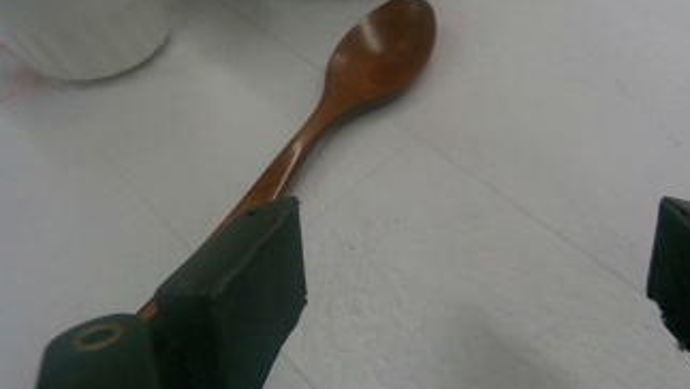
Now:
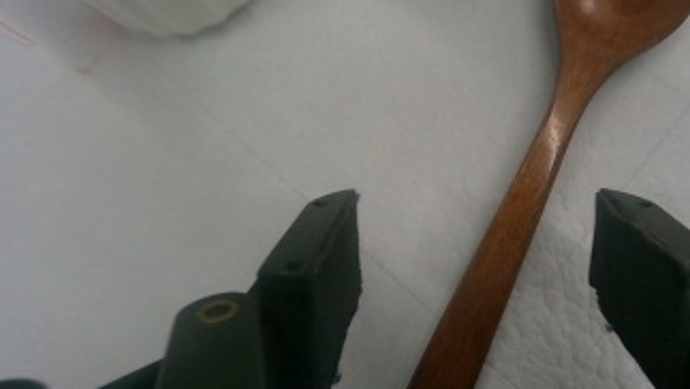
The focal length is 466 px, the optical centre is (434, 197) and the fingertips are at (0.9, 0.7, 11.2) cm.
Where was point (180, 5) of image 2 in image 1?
[80, 54]
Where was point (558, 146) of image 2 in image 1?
[299, 153]
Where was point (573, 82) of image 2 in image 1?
[321, 111]
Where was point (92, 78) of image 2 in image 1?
[5, 106]
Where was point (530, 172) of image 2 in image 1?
[275, 171]
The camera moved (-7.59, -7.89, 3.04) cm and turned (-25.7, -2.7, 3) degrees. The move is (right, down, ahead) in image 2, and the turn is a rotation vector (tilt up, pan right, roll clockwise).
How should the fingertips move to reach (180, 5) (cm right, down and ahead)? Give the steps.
Same point in image 1: (80, 54)
Lens distortion: small
Corrected for the turn = (80, 54) rotated by (25.7, 2.7, -3) degrees = (7, -194)
Disparity in y = -194 - 5 = -199 px
Pixels from centre = -194 - 197 = -391 px
Depth = (focal length * move down - pixels from centre * move ahead) / disparity = (466 * (-7.89) - (-391) * 3.04) / (-199) = (-3676.74 - (-1188.64)) / (-199) = -2488.1 / (-199) = 12.5 cm
Right of the camera = (x - centre x) * depth / focal length = (180 - 434) * 12.5 / 466 = -6.8 cm
Down from the camera = (y - centre y) * depth / focal length = (5 - 197) * 12.5 / 466 = -5.2 cm
Offset = (right, down, depth) - fingertips = (-6.8, -5.2, 12.5) - (0.9, 0.7, 11.2) = (-7.7, -5.9, 1.3) cm
If I closed now, would that point be between the fingertips? no
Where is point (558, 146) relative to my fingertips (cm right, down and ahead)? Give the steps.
Same point in image 1: (299, 153)
Lens distortion: small
Corrected for the turn = (299, 153) rotated by (25.7, 2.7, -3) degrees = (295, -73)
Disparity in x = 295 - 558 = -263 px
Pixels from centre = 295 - 434 = -139 px
Depth = (focal length * move right - pixels from centre * move ahead) / disparity = (466 * (-7.59) - (-139) * 3.04) / (-263) = (-3536.94 - (-422.56)) / (-263) = -3114.38 / (-263) = 11.8 cm
Right of the camera = (x - centre x) * depth / focal length = (558 - 434) * 11.8 / 466 = 3.1 cm
Down from the camera = (y - centre y) * depth / focal length = (146 - 197) * 11.8 / 466 = -1.3 cm
Offset = (right, down, depth) - fingertips = (3.1, -1.3, 11.8) - (0.9, 0.7, 11.2) = (2.2, -2.0, 0.6) cm
If I closed now, would that point be between the fingertips? maybe
